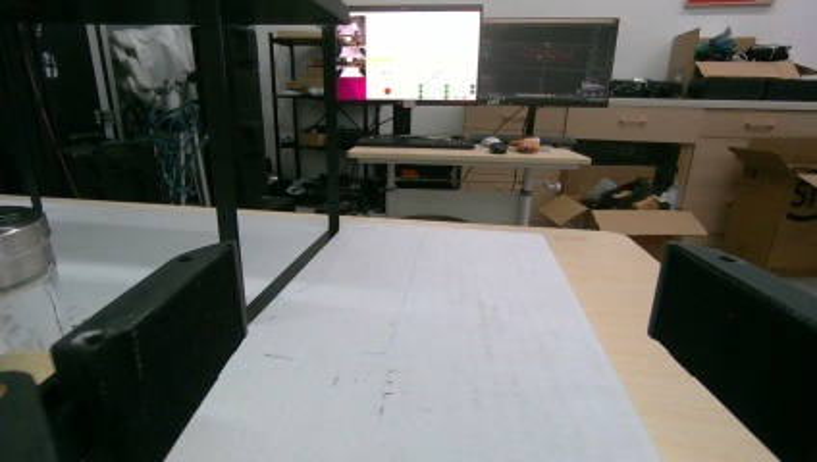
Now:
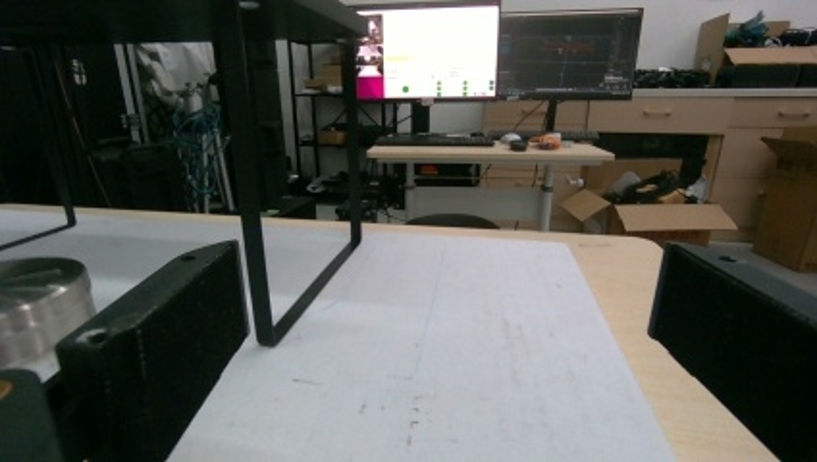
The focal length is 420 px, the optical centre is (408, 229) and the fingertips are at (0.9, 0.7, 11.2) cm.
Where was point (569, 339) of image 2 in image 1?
[543, 319]
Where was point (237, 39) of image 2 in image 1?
[215, 20]
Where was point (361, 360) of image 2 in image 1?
[335, 338]
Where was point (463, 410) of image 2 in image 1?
[436, 382]
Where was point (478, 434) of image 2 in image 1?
[451, 403]
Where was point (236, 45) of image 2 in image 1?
[213, 27]
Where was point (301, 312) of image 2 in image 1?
[276, 294]
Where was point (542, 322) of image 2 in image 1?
[517, 304]
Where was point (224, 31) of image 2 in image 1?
[201, 12]
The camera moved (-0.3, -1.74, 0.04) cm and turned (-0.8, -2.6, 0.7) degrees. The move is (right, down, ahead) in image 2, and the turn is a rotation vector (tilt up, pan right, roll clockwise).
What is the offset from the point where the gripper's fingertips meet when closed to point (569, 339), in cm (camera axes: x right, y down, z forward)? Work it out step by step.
Match in image 1: (543, 319)
Lens distortion: small
Corrected for the turn = (543, 319) rotated by (0.8, 2.6, -0.7) degrees = (565, 312)
Parallax in y = 312 - 339 = -27 px
Pixels from centre = 312 - 229 = 83 px
Depth = (focal length · move down - pixels from centre · move ahead) / parallax = (420 · (-1.74) - 83 · 0.04) / (-27) = (-730.8 - 3.32) / (-27) = -734.12 / (-27) = 27.2 cm
Right of the camera = (x - centre x) · depth / focal length = (569 - 408) · 27.2 / 420 = 10.4 cm
Down from the camera = (y - centre y) · depth / focal length = (339 - 229) · 27.2 / 420 = 7.1 cm
Offset = (right, down, depth) - fingertips = (10.4, 7.1, 27.2) - (0.9, 0.7, 11.2) = (9.5, 6.4, 16.0) cm
Would the fingertips close on that exact spot? no
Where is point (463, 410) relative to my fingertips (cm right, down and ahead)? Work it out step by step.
Match in image 1: (436, 382)
Lens distortion: small
Corrected for the turn = (436, 382) rotated by (0.8, 2.6, -0.7) degrees = (457, 376)
Parallax in y = 376 - 410 = -34 px
Pixels from centre = 376 - 229 = 147 px
Depth = (focal length · move down - pixels from centre · move ahead) / parallax = (420 · (-1.74) - 147 · 0.04) / (-34) = (-730.8 - 5.88) / (-34) = -736.68 / (-34) = 21.7 cm
Right of the camera = (x - centre x) · depth / focal length = (463 - 408) · 21.7 / 420 = 2.8 cm
Down from the camera = (y - centre y) · depth / focal length = (410 - 229) · 21.7 / 420 = 9.4 cm
Offset = (right, down, depth) - fingertips = (2.8, 9.4, 21.7) - (0.9, 0.7, 11.2) = (1.9, 8.7, 10.5) cm
Would the fingertips close on that exact spot? no
